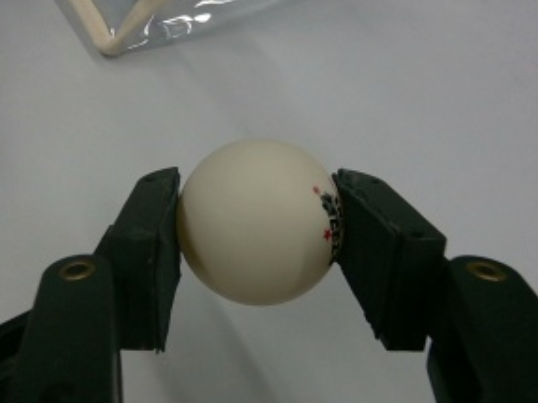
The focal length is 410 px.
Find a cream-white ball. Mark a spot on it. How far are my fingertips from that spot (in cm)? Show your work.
Where the fingertips would meet: at (256, 201), depth ≈ 11.2 cm
Cream-white ball: at (257, 222), depth ≈ 7.0 cm
Forward = object depth - fingertip depth = 7.0 - 11.2 = -4.2 cm
Right of the fingertips ≈ -0.3 cm
Down from the fingertips ≈ 0.1 cm
Total distance = √(forward² + right² + down²) = √((-4.2)² + (-0.3)² + 0.1²) = 4.2 cm
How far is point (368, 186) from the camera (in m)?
0.083
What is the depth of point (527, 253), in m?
0.175
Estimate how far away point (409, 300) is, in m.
0.068
